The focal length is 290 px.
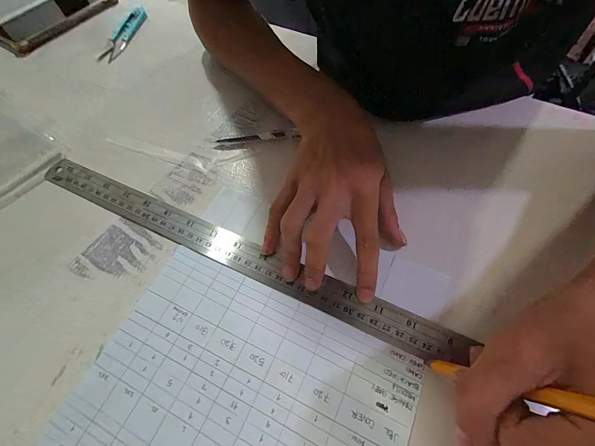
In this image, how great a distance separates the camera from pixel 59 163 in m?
0.31

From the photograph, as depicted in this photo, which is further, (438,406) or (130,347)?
(130,347)

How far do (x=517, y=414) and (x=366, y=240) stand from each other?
4.98 inches

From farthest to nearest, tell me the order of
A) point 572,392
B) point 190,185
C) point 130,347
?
point 190,185 → point 130,347 → point 572,392

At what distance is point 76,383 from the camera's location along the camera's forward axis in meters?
0.21

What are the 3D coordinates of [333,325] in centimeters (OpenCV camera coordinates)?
(2.7, 7.8, 22.0)

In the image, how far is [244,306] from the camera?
0.23 m

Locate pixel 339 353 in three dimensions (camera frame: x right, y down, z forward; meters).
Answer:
(0.031, 0.094, 0.211)

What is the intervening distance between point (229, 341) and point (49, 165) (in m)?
0.27

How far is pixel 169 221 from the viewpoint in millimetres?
270

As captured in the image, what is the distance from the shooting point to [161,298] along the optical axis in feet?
0.78

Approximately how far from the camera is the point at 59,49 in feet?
1.36

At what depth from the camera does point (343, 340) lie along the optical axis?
0.21 metres

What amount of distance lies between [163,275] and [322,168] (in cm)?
15.8

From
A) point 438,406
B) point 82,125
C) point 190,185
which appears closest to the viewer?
point 438,406

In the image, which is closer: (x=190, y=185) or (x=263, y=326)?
(x=263, y=326)

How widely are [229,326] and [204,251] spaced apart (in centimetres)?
6.9

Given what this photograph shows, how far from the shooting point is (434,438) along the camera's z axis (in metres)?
0.18

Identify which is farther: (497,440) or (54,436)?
(54,436)

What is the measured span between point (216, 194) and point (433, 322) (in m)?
0.22

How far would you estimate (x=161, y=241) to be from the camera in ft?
0.86

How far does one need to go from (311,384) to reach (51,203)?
0.34m

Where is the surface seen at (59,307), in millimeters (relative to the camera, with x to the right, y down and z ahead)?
(-191, 68, 241)
